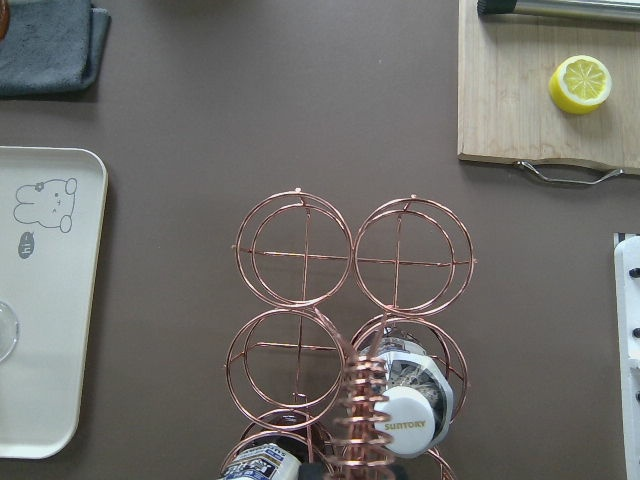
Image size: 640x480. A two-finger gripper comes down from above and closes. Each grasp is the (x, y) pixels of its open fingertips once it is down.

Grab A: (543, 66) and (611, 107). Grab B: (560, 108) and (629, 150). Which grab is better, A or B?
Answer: A

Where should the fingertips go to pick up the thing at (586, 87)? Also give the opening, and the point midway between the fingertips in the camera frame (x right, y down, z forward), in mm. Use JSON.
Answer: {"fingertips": [[549, 63], [605, 112]], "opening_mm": 81, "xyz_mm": [282, -170, 510]}

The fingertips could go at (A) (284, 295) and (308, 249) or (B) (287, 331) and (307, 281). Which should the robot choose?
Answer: B

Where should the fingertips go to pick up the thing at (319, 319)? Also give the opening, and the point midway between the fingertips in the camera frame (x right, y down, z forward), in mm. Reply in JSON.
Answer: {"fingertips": [[287, 325], [307, 287]], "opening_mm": 43, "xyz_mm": [-23, 64, 464]}

